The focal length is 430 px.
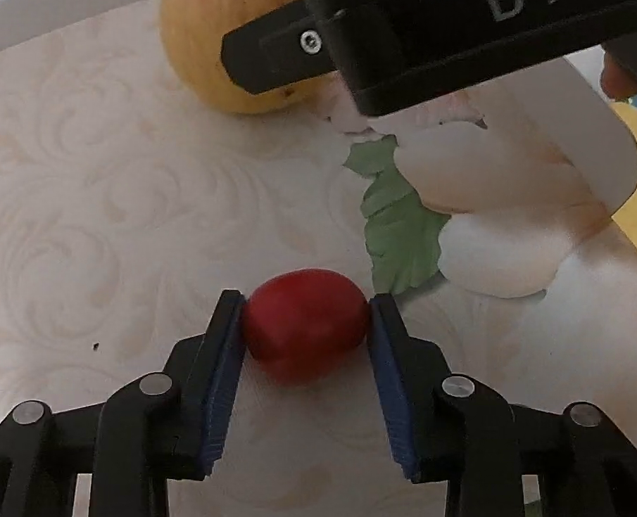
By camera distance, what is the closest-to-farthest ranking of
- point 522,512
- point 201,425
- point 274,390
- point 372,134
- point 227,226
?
point 522,512, point 201,425, point 274,390, point 227,226, point 372,134

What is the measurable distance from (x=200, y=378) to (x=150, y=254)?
2.45 inches

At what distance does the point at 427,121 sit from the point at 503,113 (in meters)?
0.037

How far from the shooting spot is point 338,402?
11.9 centimetres

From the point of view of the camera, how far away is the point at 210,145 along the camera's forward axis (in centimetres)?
15.4

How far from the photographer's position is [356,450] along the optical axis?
0.113 m

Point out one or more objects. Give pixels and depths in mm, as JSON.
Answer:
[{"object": "small red fruit", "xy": [306, 332], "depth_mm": 107}]

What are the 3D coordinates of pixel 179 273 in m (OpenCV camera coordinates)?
(-0.044, 0.005, 0.132)

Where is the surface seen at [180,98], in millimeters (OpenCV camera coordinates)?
(-58, -65, 164)

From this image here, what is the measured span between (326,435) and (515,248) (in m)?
0.089

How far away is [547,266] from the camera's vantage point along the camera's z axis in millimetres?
140

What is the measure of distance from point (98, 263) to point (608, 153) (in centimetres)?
19.0

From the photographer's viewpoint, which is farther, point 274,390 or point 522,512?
point 274,390

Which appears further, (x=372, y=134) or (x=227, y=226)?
(x=372, y=134)

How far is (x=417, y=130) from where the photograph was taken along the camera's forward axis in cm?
16.4

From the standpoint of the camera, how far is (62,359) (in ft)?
0.379

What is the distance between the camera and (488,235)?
5.69 inches

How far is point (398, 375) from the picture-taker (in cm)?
9.0
